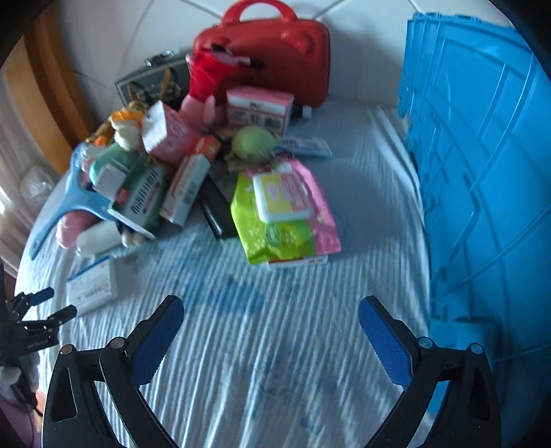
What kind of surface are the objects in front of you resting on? A pale, striped cloth
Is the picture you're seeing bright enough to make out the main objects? Yes, the light is good enough to make out the main objects clearly.
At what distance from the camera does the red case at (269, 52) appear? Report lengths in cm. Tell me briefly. Around 29.7 centimeters.
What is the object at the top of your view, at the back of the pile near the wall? It is a red case with a curved handle on top, shaped like a handbag.
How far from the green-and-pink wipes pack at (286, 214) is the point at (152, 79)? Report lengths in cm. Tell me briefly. approx 52.6 centimeters
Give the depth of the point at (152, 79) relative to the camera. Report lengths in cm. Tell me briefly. Depth: 37.9 centimeters.
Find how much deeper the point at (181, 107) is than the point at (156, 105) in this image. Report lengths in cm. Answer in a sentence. The gap is 7.8 centimeters.
